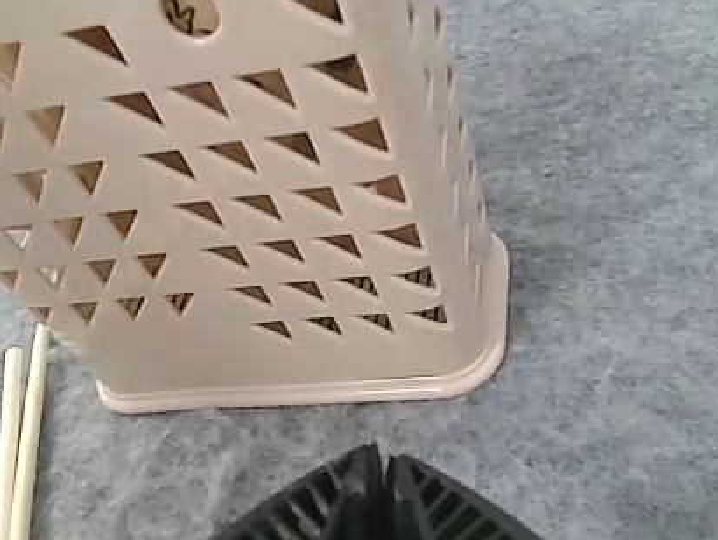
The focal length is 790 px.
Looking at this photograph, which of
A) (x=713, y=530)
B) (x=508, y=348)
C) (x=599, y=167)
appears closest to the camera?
(x=713, y=530)

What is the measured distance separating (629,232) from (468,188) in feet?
0.223

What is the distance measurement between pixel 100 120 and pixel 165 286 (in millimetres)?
55

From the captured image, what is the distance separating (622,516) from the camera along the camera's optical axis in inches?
7.66

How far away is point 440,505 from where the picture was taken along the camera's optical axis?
0.378ft

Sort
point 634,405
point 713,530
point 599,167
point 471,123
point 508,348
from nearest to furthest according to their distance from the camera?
point 713,530
point 634,405
point 508,348
point 599,167
point 471,123

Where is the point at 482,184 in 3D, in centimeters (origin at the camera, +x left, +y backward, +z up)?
(-4.6, -29.6, 3.2)

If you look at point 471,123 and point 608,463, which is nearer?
point 608,463

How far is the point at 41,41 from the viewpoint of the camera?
173mm

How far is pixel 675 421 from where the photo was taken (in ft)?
0.679

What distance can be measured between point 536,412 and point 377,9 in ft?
0.395

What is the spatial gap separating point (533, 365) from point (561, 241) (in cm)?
5.2

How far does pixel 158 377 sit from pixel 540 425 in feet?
0.408

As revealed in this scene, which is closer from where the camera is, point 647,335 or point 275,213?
point 275,213

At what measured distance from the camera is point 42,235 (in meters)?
0.217

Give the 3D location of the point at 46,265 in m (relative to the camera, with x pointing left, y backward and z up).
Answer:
(0.085, -0.227, 0.001)

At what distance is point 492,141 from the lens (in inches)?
12.22

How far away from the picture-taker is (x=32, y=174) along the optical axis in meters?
0.203

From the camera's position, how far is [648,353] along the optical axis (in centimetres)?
22.4

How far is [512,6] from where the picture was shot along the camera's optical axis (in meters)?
0.370

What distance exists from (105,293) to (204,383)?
47 millimetres

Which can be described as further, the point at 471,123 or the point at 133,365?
the point at 471,123

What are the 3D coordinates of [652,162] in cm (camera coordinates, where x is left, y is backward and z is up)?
(-10.4, -27.6, 3.9)
